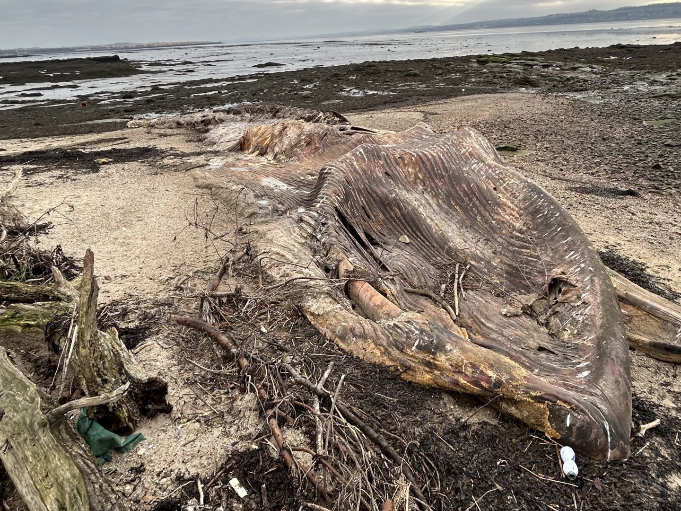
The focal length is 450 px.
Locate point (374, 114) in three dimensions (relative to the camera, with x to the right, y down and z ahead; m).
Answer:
(1.21, -4.99, 15.87)

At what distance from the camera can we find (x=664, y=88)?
18.1m

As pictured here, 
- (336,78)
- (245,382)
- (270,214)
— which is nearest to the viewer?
(245,382)

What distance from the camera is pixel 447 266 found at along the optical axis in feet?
13.7

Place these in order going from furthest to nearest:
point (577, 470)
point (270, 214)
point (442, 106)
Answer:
point (442, 106), point (270, 214), point (577, 470)

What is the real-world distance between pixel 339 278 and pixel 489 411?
149cm

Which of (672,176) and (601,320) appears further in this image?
(672,176)

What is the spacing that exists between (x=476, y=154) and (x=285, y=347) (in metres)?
3.25

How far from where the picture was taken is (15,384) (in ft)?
6.68

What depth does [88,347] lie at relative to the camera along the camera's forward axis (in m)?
2.38

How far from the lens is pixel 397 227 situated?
15.0 ft

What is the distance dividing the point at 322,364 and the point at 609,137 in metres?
11.3

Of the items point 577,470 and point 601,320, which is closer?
point 577,470

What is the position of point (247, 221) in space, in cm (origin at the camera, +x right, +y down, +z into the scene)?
(-111, -41, 532)

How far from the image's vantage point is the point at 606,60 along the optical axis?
2834 cm

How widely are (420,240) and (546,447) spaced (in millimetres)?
2281

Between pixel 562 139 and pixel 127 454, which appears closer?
pixel 127 454

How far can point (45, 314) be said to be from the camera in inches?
128

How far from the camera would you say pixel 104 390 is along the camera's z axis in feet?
8.08

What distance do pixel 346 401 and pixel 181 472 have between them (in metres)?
1.04

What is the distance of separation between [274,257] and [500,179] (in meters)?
2.54

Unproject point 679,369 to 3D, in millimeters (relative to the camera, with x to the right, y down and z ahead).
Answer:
(2659, 893, 3523)

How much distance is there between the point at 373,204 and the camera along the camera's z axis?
4660 millimetres
